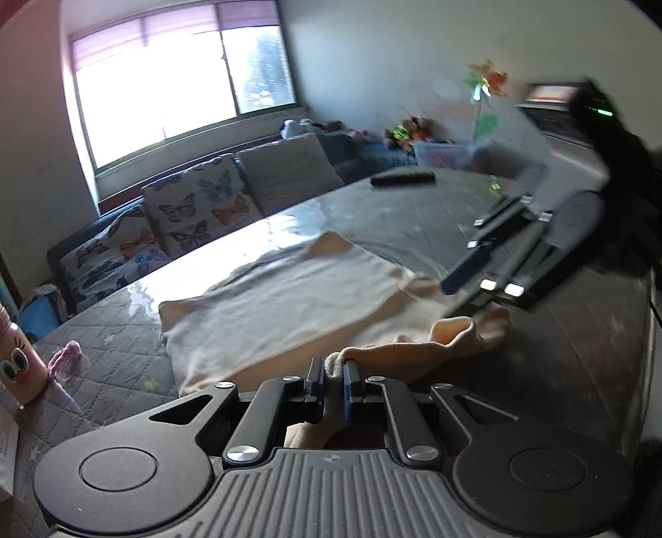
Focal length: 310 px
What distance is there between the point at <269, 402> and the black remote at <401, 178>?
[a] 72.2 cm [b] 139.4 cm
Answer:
a
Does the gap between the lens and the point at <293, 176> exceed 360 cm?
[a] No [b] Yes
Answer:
a
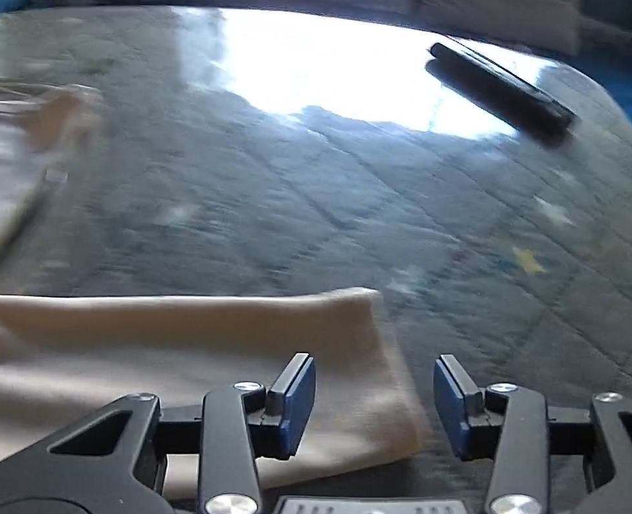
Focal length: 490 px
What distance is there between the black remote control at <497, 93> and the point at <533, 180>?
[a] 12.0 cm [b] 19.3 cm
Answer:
a
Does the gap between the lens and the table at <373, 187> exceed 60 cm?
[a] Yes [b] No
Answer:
b
